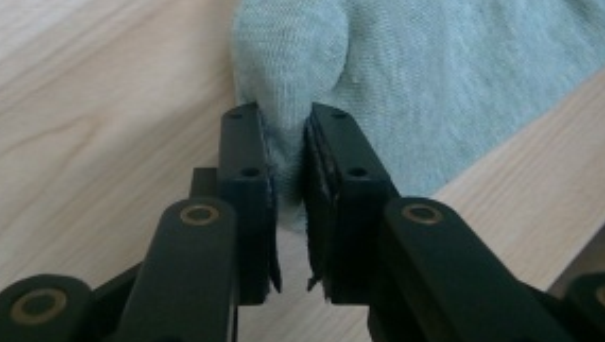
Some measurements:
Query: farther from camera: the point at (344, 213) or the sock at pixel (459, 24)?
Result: The sock at pixel (459, 24) is farther.
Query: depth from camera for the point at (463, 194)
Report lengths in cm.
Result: Roughly 13.8 cm from the viewpoint.
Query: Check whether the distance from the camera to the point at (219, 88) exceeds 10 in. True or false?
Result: False
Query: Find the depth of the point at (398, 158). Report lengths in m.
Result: It's about 0.111 m away.
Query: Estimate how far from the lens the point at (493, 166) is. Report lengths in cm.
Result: Around 14.3 cm.
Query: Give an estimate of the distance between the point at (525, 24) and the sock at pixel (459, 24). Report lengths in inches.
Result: That's roughly 0.9 in.
